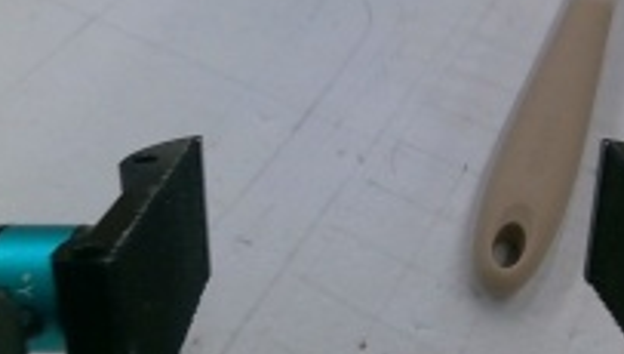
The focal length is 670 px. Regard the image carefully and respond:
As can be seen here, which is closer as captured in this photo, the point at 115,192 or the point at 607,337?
the point at 607,337

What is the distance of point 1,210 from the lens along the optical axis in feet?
0.703

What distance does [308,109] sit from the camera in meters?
0.235

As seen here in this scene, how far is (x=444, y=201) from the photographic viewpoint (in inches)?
8.23

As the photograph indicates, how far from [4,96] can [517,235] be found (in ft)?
0.607

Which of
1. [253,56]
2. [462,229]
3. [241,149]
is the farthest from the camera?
[253,56]

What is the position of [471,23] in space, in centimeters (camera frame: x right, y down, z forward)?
(6.3, -6.1, 26.0)

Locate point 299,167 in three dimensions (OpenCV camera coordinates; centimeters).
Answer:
(-0.4, -0.3, 22.0)

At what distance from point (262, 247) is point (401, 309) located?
0.045 metres

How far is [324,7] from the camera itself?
0.880 feet

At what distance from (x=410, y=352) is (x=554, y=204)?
0.060m

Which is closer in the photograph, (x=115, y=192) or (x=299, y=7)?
(x=115, y=192)

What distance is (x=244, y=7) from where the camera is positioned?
270 millimetres

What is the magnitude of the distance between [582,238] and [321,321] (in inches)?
3.26

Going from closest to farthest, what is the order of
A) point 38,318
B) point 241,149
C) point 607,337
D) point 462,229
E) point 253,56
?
point 38,318
point 607,337
point 462,229
point 241,149
point 253,56

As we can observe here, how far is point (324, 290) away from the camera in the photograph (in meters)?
0.192

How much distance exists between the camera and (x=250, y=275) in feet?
0.646

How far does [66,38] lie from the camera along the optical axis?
0.263m

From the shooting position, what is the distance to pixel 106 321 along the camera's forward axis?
0.076 meters

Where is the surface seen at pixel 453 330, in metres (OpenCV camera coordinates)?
(0.039, 0.042, 0.183)

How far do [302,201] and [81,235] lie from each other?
0.429 ft

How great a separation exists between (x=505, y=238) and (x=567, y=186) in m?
0.027

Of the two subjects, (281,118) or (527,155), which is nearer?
(527,155)
